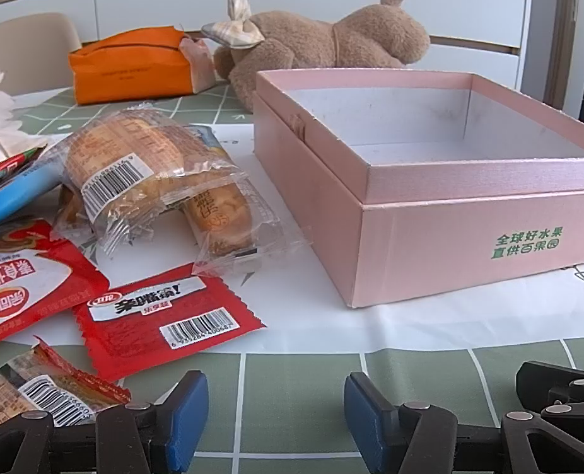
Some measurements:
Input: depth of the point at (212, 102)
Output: 493 millimetres.
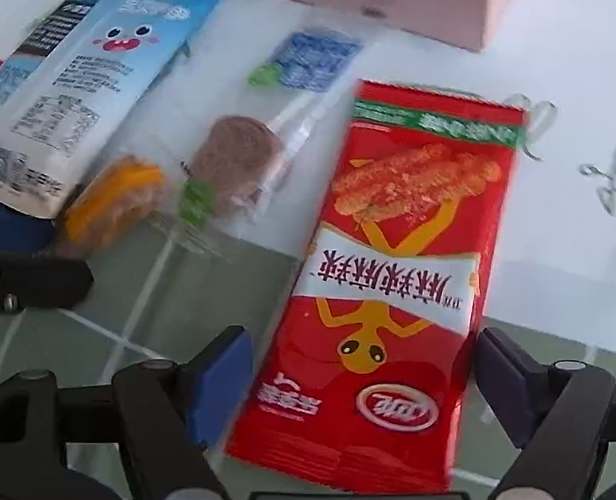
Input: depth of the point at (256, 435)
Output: 154 millimetres.
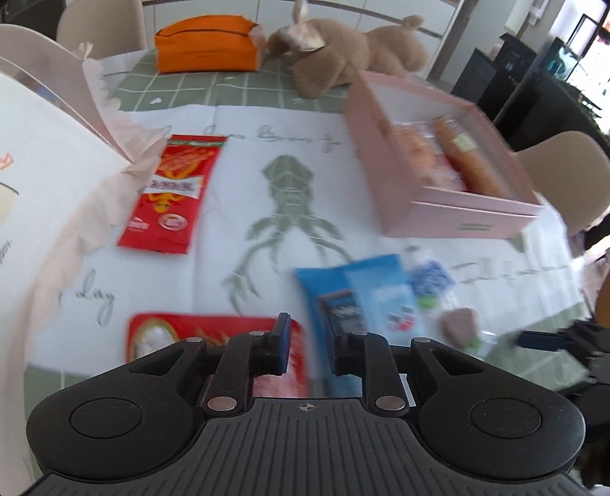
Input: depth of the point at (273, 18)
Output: 831 millimetres.
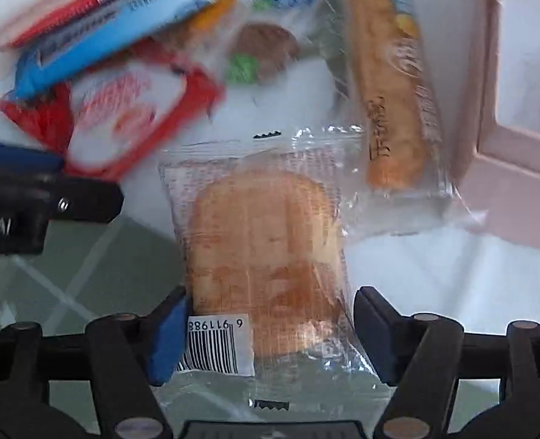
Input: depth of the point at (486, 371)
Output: 81 millimetres.
